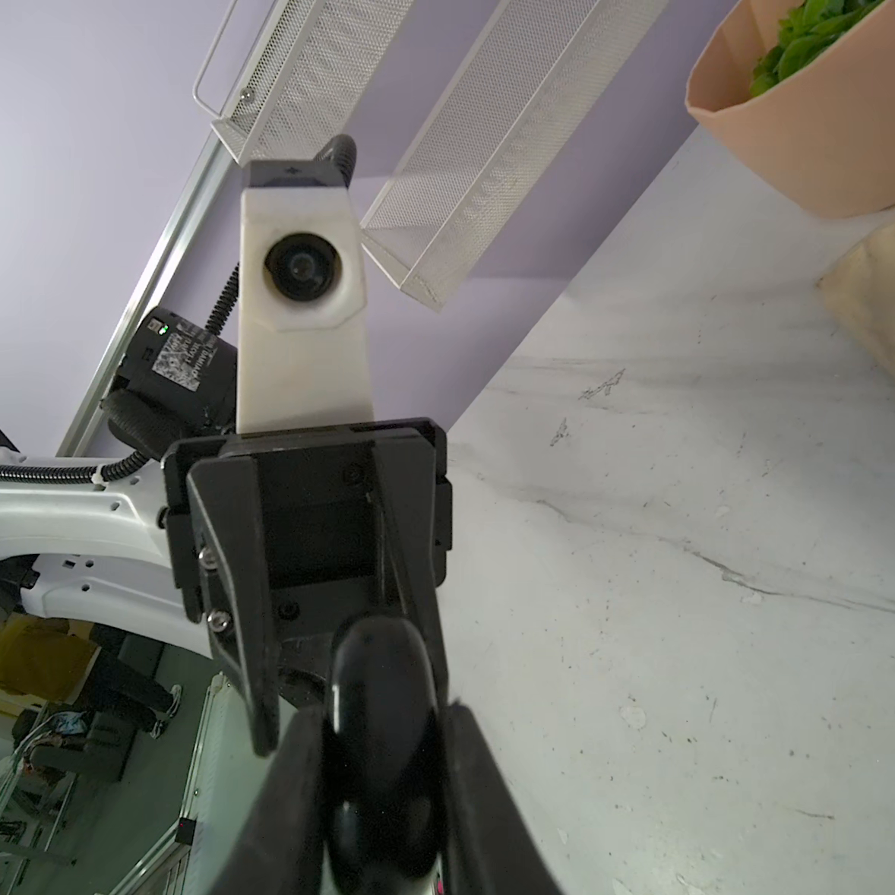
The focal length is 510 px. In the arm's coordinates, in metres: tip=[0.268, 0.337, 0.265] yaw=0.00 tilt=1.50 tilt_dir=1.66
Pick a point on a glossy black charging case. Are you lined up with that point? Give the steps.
Glossy black charging case: pixel (380, 758)
Where the gripper would land if it went straight down: below the image
Offset right in the image ~ 0.010 m
Offset up in the image ~ -0.010 m (as if seen from straight overhead; perspective puts the point's pixel above the landing spot)
Image right, in the arm's axes = (cos(yaw), sin(yaw)) = (cos(0.00), sin(0.00)) = (1.000, 0.000)
Image up, in the arm's axes = (-sin(yaw), cos(yaw)) = (0.000, 1.000)
Move = offset right * image right + offset up * image up = 0.010 * (1.000, 0.000) + (-0.010) * (0.000, 1.000) = (0.010, -0.010) m
Target = tip + move = (0.268, 0.337) + (0.010, -0.010) = (0.278, 0.327) m
Distance to move = sqrt(0.010**2 + (-0.010)**2) = 0.014 m
Lined up (within 0.02 m)? 0.014 < 0.02, so yes
